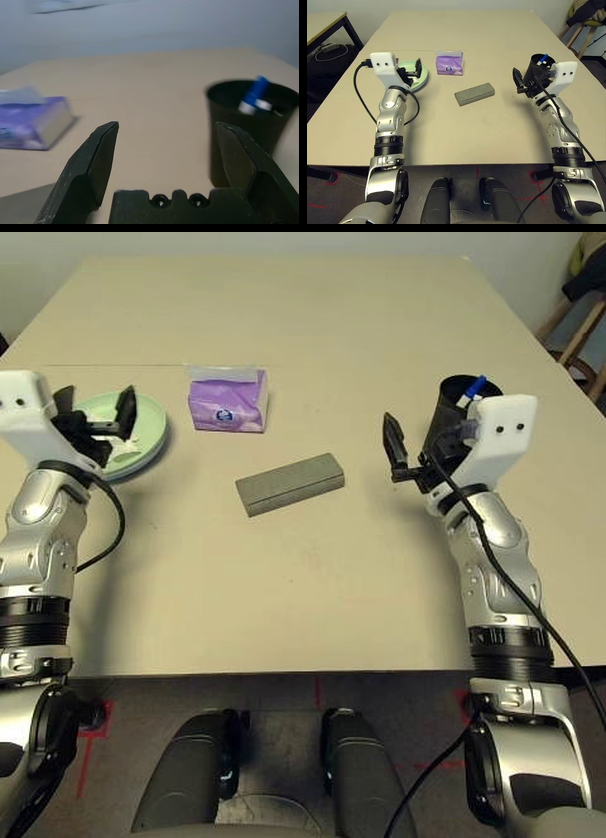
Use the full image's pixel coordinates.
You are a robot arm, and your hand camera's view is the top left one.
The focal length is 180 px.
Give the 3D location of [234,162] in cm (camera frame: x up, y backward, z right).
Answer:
(-2.8, -9.7, 4.6)

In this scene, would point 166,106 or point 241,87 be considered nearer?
point 241,87

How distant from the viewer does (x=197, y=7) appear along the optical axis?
3.922 ft

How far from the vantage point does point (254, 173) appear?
77 mm

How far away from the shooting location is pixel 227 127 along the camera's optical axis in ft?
0.357

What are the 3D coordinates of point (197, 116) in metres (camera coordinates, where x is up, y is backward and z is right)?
(-0.011, -0.368, 0.099)

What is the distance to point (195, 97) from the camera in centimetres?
44.8

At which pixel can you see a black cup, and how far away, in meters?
[254,131], 0.152 meters

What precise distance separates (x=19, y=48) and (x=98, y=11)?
74.9 cm

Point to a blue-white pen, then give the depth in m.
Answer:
[254, 95], 0.198 m

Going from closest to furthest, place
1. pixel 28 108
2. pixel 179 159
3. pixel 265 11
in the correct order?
pixel 179 159
pixel 28 108
pixel 265 11

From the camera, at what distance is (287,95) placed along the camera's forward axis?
6.90 inches

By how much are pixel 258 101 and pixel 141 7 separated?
124.1cm

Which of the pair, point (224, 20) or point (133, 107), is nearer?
point (133, 107)

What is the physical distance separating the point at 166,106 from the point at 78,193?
353mm

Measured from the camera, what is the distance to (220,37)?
127.6 cm

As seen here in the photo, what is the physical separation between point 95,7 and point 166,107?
1164 millimetres

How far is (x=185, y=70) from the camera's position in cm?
65.0

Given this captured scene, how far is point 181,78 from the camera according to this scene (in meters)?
0.579
